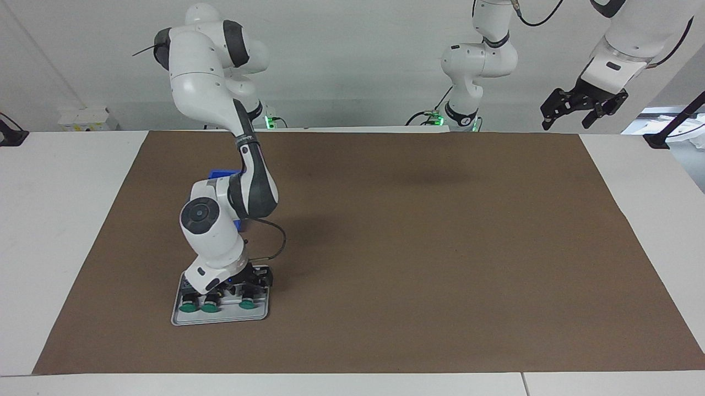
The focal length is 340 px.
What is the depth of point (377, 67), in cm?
174.1
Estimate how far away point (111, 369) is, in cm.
77.8
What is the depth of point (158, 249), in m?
0.954
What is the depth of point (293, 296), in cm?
88.4
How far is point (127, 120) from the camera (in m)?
1.939
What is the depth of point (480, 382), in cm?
77.4
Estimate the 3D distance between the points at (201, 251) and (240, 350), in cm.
31.7
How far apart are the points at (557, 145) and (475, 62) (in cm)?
44.1
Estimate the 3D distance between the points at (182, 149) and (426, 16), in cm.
119.1
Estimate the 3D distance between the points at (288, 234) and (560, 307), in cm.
75.8
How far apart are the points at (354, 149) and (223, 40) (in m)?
0.553
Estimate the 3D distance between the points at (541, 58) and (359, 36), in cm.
94.0
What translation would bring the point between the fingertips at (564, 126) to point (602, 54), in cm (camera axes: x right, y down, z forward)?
-5.3, -8.2, -18.7
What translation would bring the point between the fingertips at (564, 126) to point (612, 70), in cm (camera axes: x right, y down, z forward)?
-4.7, -4.9, -20.0
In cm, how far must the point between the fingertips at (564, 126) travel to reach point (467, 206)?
37.1
